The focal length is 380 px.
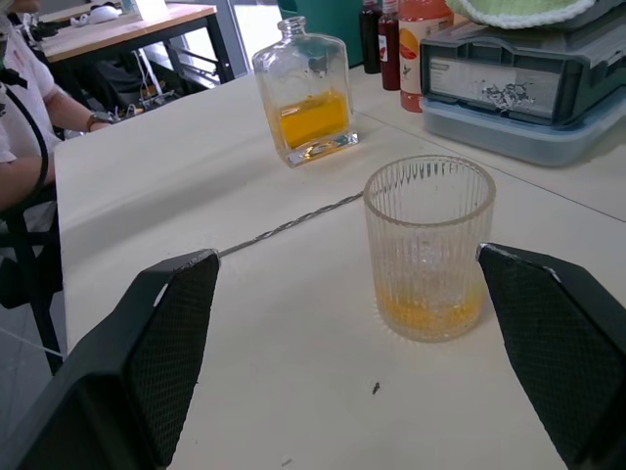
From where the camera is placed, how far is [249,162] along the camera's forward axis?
1.546ft

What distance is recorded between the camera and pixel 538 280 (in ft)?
0.253

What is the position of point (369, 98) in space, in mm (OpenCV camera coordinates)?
(82, -192, 561)

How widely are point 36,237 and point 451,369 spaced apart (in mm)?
973

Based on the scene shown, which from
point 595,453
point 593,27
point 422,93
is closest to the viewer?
point 595,453

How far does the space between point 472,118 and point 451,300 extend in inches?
9.31

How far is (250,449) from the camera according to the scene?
205mm

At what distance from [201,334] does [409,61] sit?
0.468 metres

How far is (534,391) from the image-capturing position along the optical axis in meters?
0.080

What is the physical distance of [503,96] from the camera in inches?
14.52

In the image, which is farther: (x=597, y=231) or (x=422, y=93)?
(x=422, y=93)

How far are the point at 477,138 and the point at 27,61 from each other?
3.444 feet

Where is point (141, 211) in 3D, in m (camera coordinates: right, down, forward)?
(-0.190, -0.021, 0.425)

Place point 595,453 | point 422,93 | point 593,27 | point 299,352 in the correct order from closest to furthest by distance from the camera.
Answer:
point 595,453, point 299,352, point 593,27, point 422,93

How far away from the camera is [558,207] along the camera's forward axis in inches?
12.22

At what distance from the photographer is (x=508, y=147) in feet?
1.197

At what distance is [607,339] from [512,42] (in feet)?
1.227

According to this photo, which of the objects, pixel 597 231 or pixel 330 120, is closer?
pixel 597 231

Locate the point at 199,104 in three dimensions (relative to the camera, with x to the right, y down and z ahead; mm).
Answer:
(-198, -219, 669)

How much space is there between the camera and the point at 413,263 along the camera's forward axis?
205 millimetres

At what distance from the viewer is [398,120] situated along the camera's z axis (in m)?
0.492

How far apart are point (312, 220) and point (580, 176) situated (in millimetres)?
240

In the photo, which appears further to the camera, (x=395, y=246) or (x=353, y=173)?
(x=353, y=173)
